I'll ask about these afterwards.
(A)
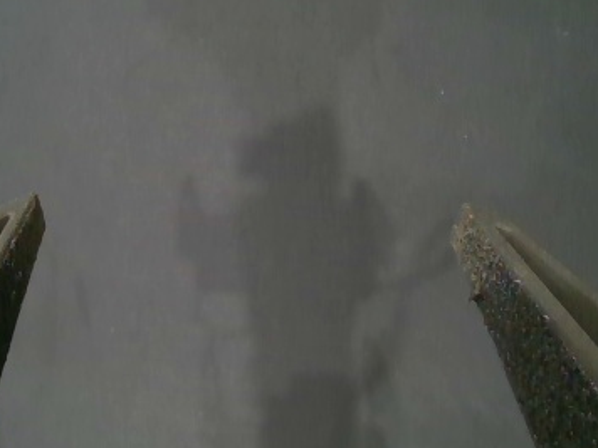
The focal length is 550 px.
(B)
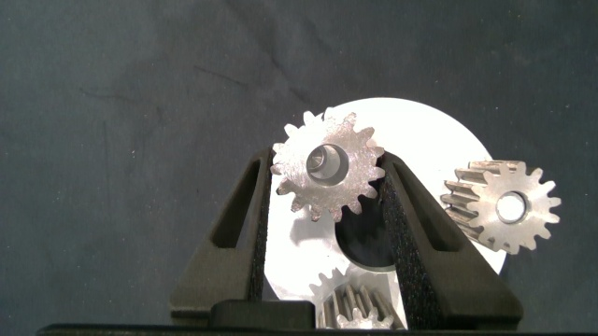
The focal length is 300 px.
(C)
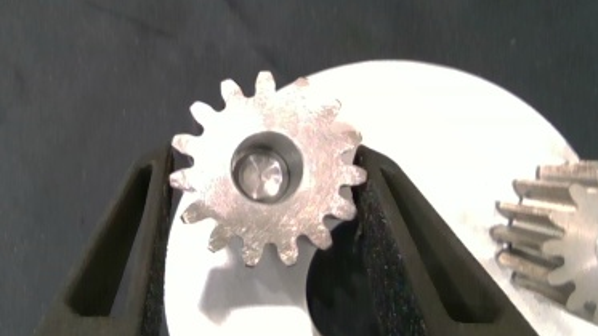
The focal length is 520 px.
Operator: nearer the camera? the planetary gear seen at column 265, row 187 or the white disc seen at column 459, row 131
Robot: the planetary gear
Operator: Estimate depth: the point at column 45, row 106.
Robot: 16.1 centimetres
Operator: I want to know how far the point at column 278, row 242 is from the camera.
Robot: 10.9 centimetres
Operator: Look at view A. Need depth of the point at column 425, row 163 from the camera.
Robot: 33.1 centimetres
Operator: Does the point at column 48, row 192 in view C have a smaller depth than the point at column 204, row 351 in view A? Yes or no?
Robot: yes
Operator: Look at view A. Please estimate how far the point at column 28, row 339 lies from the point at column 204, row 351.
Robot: 12.4 centimetres
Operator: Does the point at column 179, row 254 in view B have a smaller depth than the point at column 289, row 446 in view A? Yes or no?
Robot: yes
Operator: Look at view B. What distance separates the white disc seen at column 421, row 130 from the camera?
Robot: 16.4 centimetres
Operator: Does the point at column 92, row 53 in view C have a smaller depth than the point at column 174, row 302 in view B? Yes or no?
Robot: no
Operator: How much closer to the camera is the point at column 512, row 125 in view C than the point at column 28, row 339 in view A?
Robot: 17.6 centimetres
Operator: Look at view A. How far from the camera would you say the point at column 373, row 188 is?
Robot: 33.4 centimetres
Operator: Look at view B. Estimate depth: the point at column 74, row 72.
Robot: 17.3 centimetres
